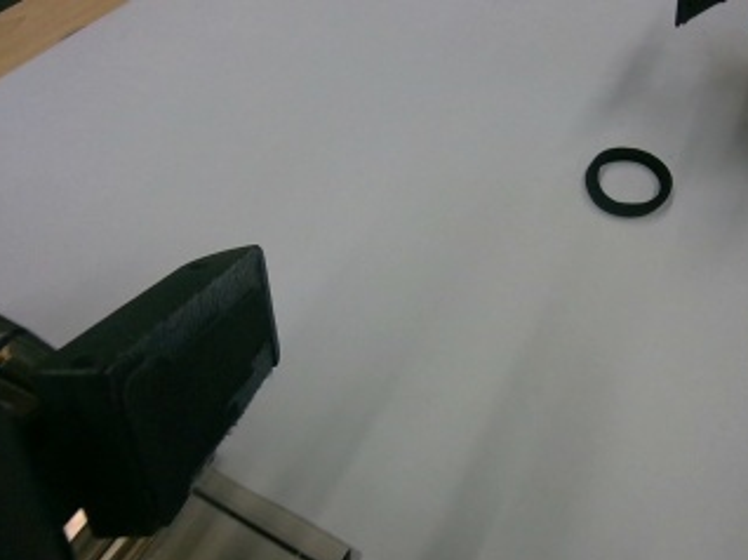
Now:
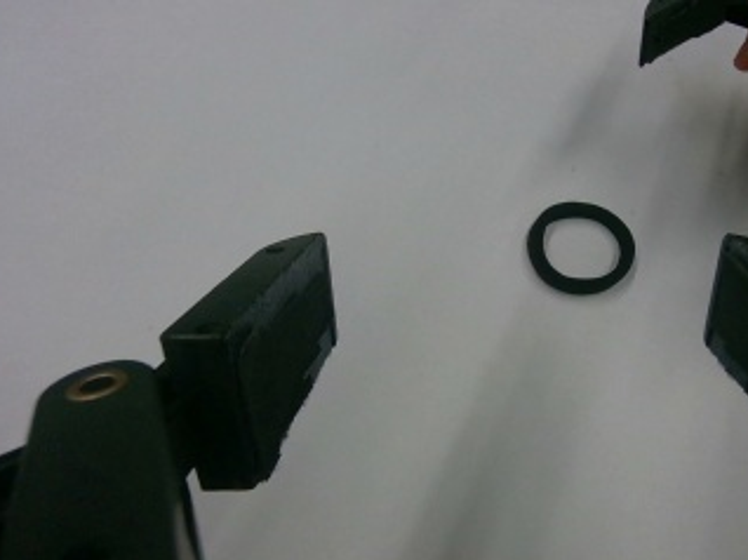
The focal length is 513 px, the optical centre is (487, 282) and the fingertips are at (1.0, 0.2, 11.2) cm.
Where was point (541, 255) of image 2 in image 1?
[596, 186]
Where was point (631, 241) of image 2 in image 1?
[669, 177]
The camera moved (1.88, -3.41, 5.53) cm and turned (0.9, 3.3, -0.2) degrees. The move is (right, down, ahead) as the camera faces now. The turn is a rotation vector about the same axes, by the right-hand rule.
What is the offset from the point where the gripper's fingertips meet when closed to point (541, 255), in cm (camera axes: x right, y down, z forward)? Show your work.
Same point in image 1: (596, 186)
Lens distortion: small
With the camera's turn undone = (596, 186) rotated by (-0.9, -3.3, 0.2) degrees = (566, 196)
Parallax in y = 196 − 255 = -59 px
Pixels from centre = 196 − 282 = -86 px
Depth = (focal length × move down − pixels from centre × move ahead) / parallax = (513 × (-3.41) − (-86) × 5.53) / (-59) = (-1749.33 − (-475.58)) / (-59) = -1273.75 / (-59) = 21.6 cm
Right of the camera = (x − centre x) × depth / focal length = (541 − 487) × 21.6 / 513 = 2.3 cm
Down from the camera = (y − centre y) × depth / focal length = (255 − 282) × 21.6 / 513 = -1.1 cm
Offset = (right, down, depth) − fingertips = (2.3, -1.1, 21.6) − (1.0, 0.2, 11.2) = (1.3, -1.3, 10.4) cm
If I closed now, would that point be between the fingertips? no
